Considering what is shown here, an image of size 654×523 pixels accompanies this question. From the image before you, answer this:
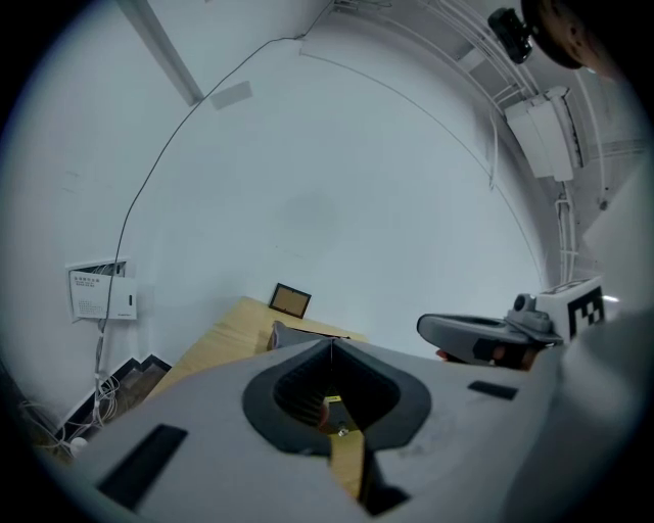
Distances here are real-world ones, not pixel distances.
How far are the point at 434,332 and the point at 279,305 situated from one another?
1.925 feet

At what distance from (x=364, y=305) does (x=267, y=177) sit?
2.325 feet

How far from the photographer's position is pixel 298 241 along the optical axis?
2.019 feet

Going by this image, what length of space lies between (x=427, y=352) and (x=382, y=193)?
1.017 metres

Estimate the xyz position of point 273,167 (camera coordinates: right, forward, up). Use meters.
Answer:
(-0.226, 0.561, 0.395)

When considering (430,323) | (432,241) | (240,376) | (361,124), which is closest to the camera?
(240,376)

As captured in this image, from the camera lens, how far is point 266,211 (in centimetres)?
57.9

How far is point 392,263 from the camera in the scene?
27.51 inches

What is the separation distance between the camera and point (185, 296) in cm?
54.7

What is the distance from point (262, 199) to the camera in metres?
0.570

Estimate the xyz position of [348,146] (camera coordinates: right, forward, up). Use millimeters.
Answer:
(96, 603, 527)

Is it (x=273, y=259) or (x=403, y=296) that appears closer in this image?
(x=273, y=259)

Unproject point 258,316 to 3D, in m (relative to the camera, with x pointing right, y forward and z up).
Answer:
(-0.251, 0.510, -0.195)

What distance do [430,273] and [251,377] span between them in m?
0.914

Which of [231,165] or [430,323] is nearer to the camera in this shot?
[430,323]

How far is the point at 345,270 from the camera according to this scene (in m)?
0.662

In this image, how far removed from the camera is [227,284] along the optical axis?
1.905 ft

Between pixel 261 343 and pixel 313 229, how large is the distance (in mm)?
452

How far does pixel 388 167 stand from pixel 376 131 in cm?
20.5

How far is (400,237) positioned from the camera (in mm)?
692

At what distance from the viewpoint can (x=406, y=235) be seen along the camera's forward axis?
0.697 m

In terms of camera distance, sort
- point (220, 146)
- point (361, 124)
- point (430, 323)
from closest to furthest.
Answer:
point (430, 323), point (220, 146), point (361, 124)

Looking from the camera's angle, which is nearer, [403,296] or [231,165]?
[231,165]
